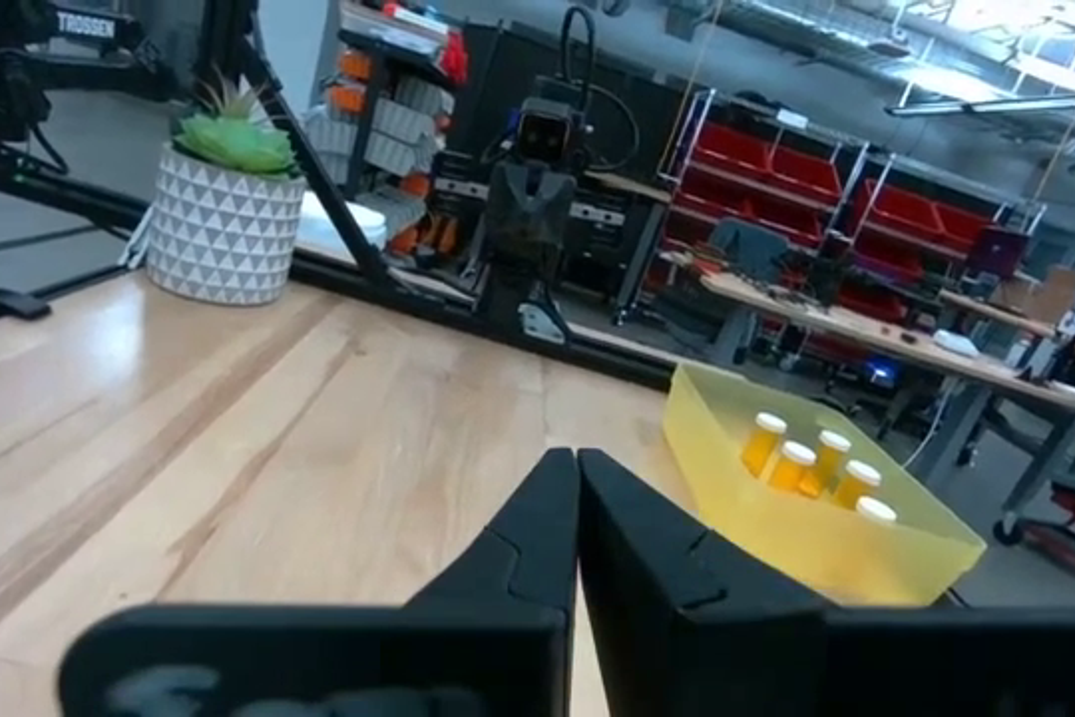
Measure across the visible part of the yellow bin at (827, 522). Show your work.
Actual size ≈ 26.9 cm
Opposite edges: (667, 399), (949, 587)
Size in the image = √((949 − 667)² + (587 − 399)²) = 339 px
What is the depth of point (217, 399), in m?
0.451
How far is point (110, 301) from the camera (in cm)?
54.2
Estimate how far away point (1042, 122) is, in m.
4.589
